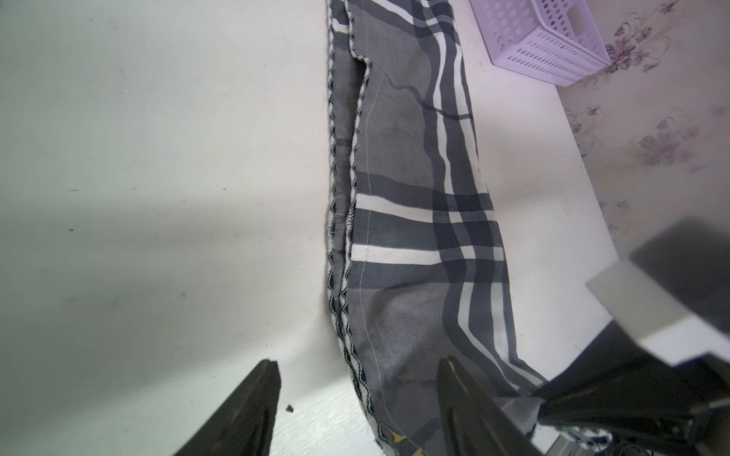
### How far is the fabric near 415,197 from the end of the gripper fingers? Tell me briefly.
Around 19.3 cm to the fabric near 415,197.

